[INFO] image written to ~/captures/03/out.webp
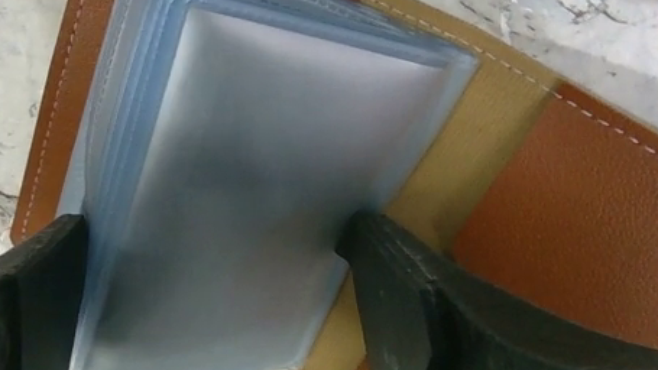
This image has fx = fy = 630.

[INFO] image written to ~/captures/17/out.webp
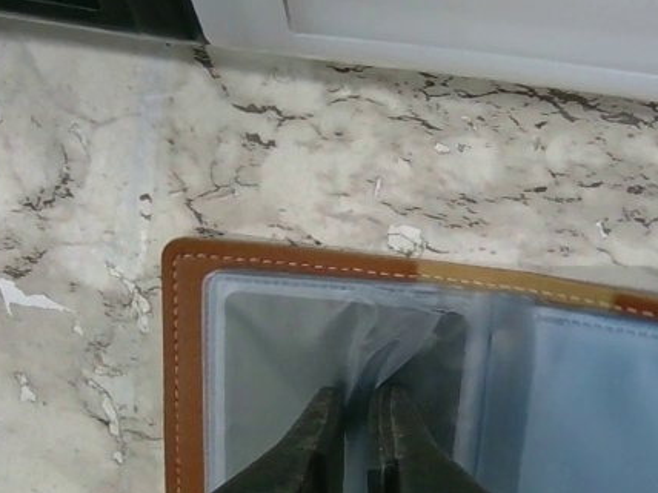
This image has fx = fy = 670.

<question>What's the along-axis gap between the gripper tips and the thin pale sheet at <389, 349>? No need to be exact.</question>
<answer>~1 cm</answer>
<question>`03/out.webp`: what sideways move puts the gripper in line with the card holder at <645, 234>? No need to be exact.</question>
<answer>Right: 9 cm</answer>
